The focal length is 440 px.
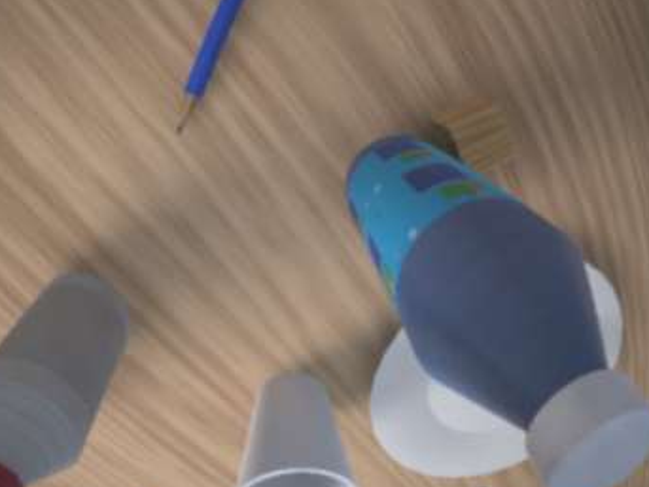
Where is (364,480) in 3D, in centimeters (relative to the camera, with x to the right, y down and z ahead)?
(3.9, 20.5, 35.0)

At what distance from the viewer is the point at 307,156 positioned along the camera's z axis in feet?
0.78

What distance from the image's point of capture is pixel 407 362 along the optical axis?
0.29m

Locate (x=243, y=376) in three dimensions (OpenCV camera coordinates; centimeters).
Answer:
(-5.6, 9.0, 29.1)

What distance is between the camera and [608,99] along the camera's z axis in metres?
0.24

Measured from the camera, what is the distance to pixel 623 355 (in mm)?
326

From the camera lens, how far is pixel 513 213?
0.12m

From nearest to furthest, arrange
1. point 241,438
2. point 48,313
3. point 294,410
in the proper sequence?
point 48,313
point 294,410
point 241,438

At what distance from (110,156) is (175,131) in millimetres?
39

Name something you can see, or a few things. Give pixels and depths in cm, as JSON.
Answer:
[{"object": "cup", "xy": [296, 444], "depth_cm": 22.3}, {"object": "pen", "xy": [220, 31], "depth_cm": 19.9}, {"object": "bottle", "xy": [500, 313], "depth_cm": 10.1}]

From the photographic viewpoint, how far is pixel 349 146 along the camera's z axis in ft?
0.79

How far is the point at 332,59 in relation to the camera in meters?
0.22

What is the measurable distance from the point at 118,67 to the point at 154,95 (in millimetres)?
26

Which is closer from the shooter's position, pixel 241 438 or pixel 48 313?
pixel 48 313

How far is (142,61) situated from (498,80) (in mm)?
192

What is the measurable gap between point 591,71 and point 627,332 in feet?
0.71

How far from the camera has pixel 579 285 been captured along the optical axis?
10.4 centimetres

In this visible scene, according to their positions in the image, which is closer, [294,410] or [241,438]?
[294,410]
